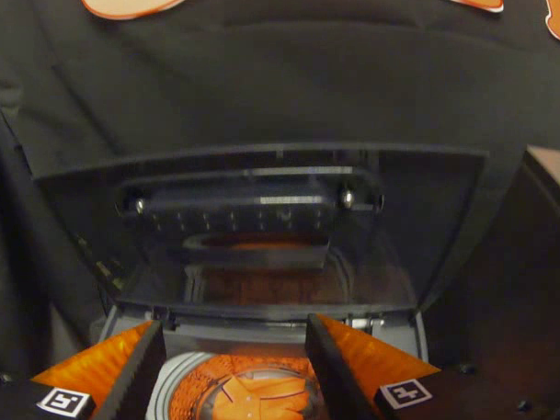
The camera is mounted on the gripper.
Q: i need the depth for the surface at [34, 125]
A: 0.460 metres.
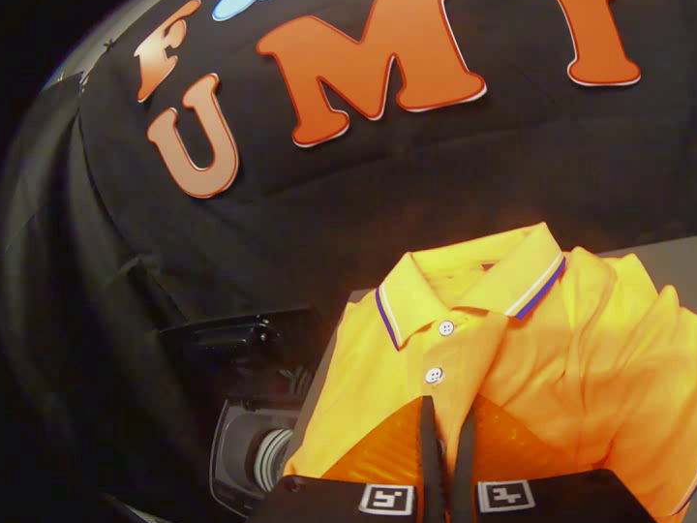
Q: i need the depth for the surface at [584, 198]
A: 0.475 metres.
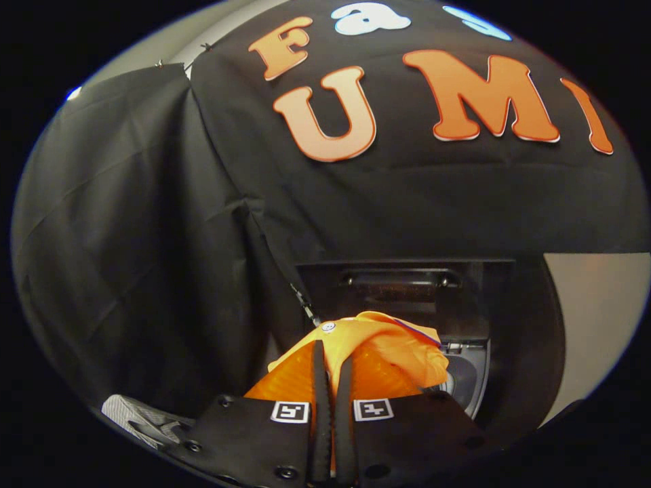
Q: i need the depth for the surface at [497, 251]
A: 0.525 metres.
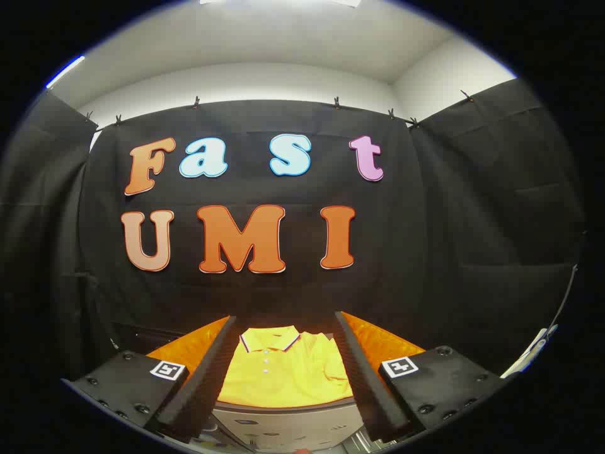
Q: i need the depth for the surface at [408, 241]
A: 0.963 metres.
